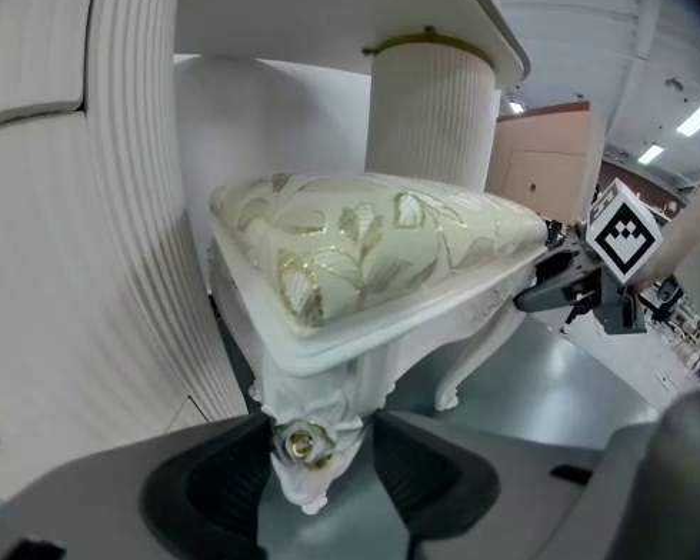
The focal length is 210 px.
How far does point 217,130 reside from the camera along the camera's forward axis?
0.494 meters

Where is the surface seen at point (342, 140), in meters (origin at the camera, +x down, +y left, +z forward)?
(-0.527, 0.017, 0.762)

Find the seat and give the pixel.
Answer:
(376, 253)

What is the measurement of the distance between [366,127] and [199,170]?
0.590 m

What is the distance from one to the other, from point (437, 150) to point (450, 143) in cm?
3.0

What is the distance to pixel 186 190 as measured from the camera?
482mm

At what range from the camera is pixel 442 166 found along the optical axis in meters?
0.436

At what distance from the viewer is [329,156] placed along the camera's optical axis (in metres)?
0.749

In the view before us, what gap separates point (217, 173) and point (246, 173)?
0.089m

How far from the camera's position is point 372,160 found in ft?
1.643

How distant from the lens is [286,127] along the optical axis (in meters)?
0.602

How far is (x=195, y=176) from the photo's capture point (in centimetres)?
48.9

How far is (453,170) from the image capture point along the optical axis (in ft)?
1.437

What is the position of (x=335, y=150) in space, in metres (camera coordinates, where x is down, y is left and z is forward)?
(-0.481, 0.045, 0.756)
